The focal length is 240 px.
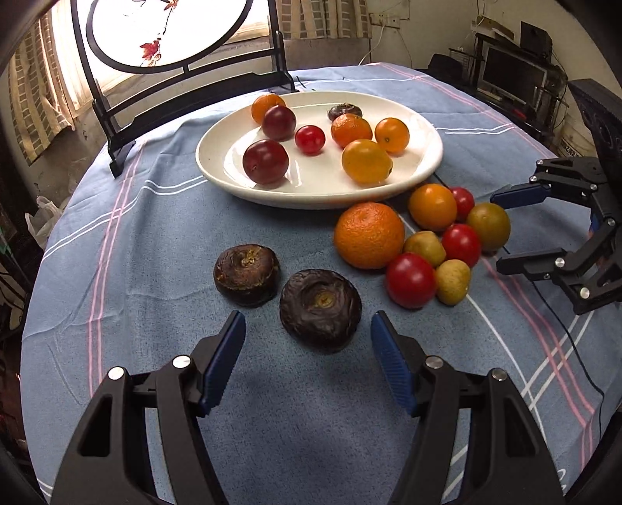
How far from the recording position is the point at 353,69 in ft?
1.72

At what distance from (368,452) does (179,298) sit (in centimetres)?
14.8

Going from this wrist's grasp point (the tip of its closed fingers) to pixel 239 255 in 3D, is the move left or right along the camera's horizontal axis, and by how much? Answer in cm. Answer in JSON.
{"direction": "left", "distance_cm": 4.1}

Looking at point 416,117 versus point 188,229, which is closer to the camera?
point 188,229

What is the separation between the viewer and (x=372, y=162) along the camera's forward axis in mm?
168

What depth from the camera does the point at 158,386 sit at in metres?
0.06

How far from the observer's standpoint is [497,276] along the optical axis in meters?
0.14

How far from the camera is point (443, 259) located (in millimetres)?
134

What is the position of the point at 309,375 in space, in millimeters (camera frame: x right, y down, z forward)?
(1, 63, 114)

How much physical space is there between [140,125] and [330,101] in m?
0.34

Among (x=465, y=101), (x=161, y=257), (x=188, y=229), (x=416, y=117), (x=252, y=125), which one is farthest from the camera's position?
(x=465, y=101)

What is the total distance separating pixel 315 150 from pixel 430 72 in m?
1.28

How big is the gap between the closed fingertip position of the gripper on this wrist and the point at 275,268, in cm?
3.5

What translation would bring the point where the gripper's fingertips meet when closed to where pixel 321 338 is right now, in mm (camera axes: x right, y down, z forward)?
(7, 5, -22)

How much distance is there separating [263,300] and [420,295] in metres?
0.09

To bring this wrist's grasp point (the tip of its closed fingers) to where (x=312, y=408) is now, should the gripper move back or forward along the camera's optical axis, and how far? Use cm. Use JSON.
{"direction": "back", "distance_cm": 2.8}

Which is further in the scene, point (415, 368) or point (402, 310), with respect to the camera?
point (402, 310)

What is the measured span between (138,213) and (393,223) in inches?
8.53

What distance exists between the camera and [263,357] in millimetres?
121

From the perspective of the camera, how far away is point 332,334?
109 millimetres

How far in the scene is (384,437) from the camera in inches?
3.50

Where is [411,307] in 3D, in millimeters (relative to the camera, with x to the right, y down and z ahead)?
(57, 29, 120)

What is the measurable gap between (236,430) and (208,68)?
0.48 m

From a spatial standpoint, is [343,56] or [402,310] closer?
[402,310]

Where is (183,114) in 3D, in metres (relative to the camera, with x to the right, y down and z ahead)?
(-0.226, -0.257, 0.337)

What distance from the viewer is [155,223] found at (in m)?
0.19

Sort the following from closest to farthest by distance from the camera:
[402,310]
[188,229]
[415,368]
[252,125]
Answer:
[415,368] → [402,310] → [188,229] → [252,125]
